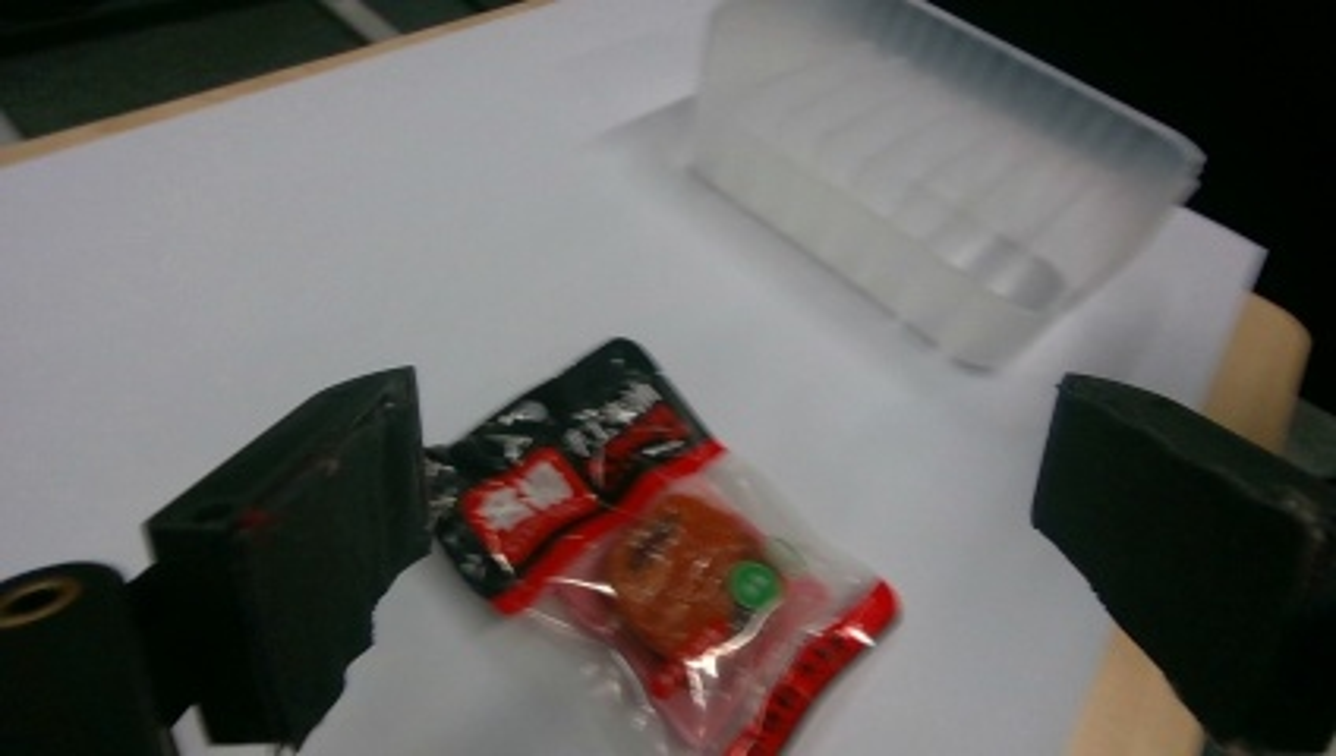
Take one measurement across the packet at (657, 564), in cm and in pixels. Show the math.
Physical size ≈ 14.5 cm
Edges: (502, 414), (806, 707)
Size in the image = √((806 − 502)² + (707 − 414)²) = 422 px
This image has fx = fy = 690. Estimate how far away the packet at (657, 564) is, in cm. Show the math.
Depth = focal length × physical size ÷ size in the image = 690 × 14.5 ÷ 422 = 23.7 cm
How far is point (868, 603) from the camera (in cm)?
24.7
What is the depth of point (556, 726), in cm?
21.6
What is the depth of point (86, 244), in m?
0.300
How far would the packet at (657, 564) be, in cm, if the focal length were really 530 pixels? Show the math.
Depth = focal length × physical size ÷ size in the image = 530 × 14.5 ÷ 422 = 18.2 cm
